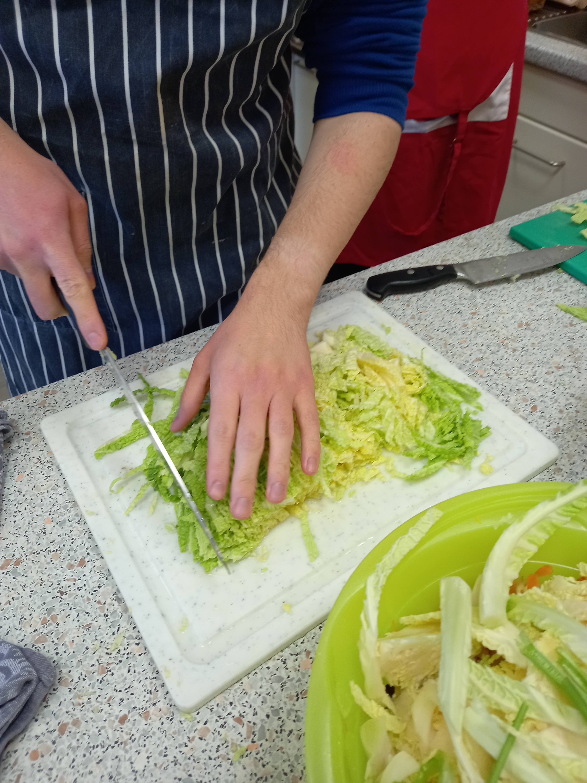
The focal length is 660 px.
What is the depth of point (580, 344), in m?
0.615
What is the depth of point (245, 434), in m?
0.454
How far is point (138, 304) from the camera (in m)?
0.634
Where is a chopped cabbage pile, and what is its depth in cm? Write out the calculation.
Pixel: (349, 435)
Opposite edges: (130, 507), (474, 388)
Apparent size = √((474 − 130)² + (507 − 388)²) = 364 px
Physical size ≈ 29.5 cm
Depth = focal length × physical size ÷ apparent size = 660 × 29.5 ÷ 364 = 53.5 cm
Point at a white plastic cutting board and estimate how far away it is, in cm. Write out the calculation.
Pixel: (257, 590)
Opposite edges: (120, 582), (531, 429)
Apparent size = √((531 − 120)² + (582 − 429)²) = 439 px
Physical size ≈ 31.4 cm
Depth = focal length × physical size ÷ apparent size = 660 × 31.4 ÷ 439 = 47.2 cm
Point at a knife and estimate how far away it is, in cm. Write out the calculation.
Pixel: (161, 449)
Opposite edges: (103, 349), (229, 572)
Apparent size = √((229 − 103)² + (572 − 349)²) = 256 px
Physical size ≈ 19.4 cm
Depth = focal length × physical size ÷ apparent size = 660 × 19.4 ÷ 256 = 50.0 cm
